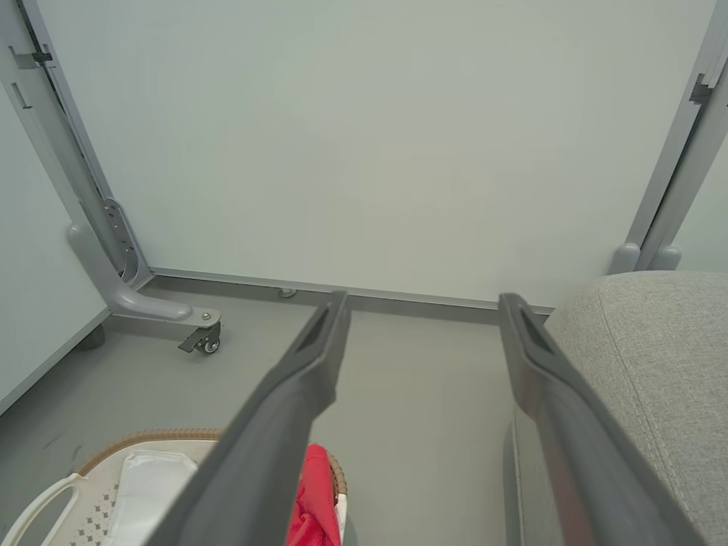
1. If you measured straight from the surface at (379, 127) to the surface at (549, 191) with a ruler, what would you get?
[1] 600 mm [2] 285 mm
[2] 285 mm
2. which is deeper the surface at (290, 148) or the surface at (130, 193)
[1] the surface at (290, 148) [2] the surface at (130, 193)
[2] the surface at (130, 193)
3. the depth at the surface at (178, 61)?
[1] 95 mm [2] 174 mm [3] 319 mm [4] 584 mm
[4] 584 mm
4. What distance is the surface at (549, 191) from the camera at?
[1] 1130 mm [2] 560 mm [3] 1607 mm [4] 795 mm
[2] 560 mm
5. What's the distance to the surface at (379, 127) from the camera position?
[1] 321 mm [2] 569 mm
[2] 569 mm
